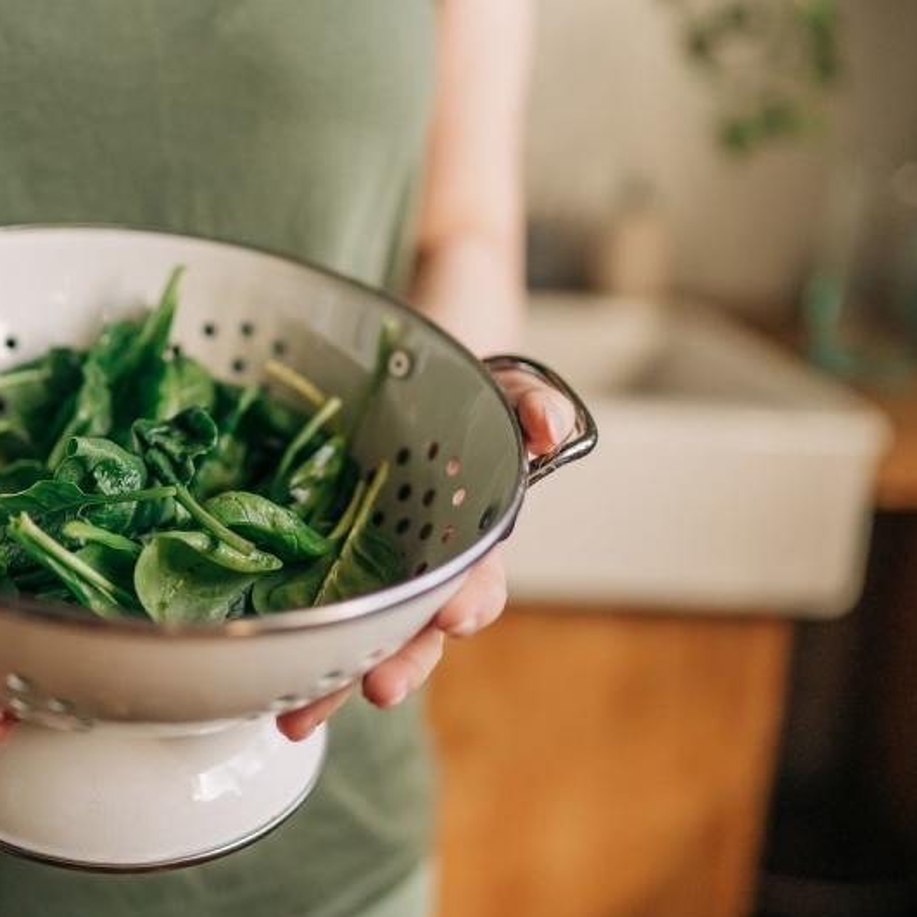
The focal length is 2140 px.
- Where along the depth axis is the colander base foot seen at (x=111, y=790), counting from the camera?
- It's 70.9 centimetres away.
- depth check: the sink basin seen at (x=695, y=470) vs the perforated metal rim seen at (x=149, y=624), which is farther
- the sink basin
